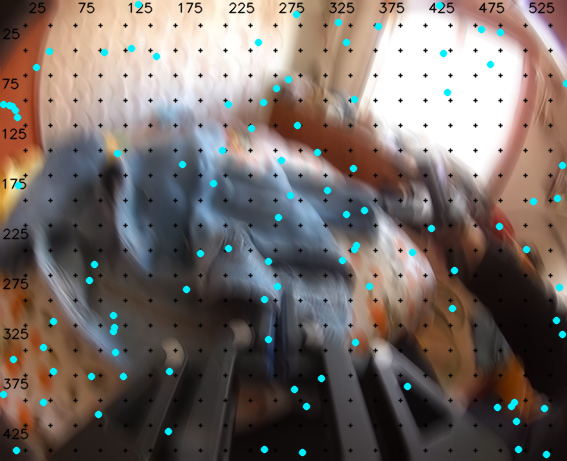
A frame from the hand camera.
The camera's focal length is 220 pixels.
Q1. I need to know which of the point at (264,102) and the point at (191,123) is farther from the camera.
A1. point at (264,102)

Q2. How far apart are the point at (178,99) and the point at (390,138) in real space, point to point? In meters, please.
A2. 1.79

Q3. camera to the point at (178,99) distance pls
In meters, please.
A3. 1.52

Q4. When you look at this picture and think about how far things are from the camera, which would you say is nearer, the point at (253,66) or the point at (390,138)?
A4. point at (390,138)

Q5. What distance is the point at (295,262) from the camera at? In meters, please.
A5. 0.21

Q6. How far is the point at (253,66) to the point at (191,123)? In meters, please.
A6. 0.83

